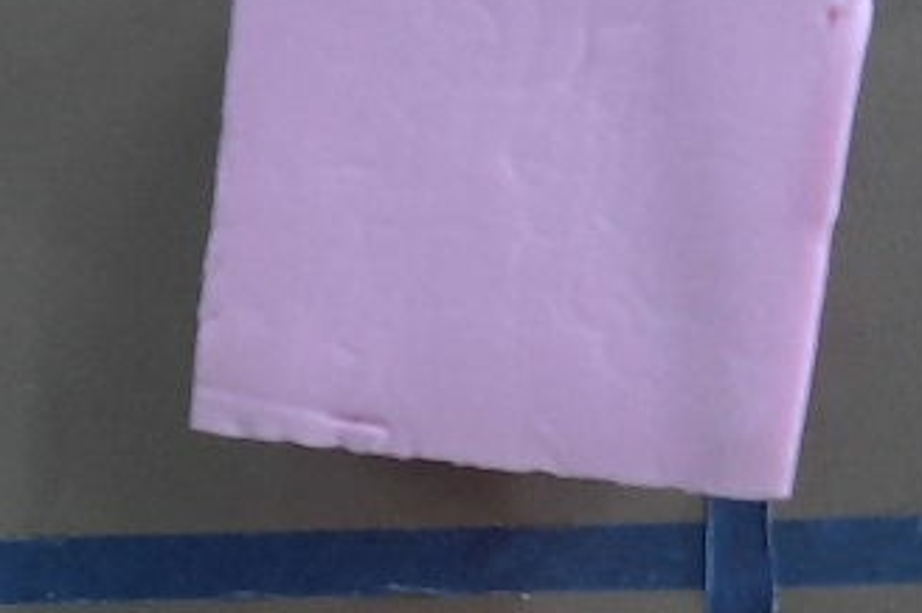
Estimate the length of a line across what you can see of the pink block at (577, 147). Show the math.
Physical size ≈ 6.0 cm
Edge pixels: (225, 107), (839, 178)
Size in pixels = sqrt((839 - 225)^2 + (178 - 107)^2) = 618 px
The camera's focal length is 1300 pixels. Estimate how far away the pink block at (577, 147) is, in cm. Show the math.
Distance = focal length * physical size / size in pixels = 1300 * 6.0 / 618 = 12.6 cm
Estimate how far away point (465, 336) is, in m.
0.13
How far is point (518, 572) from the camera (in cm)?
18.6
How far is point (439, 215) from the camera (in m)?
0.13
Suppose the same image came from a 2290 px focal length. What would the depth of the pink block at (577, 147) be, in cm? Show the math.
Distance = focal length * physical size / size in pixels = 2290 * 6.0 / 618 = 22.2 cm
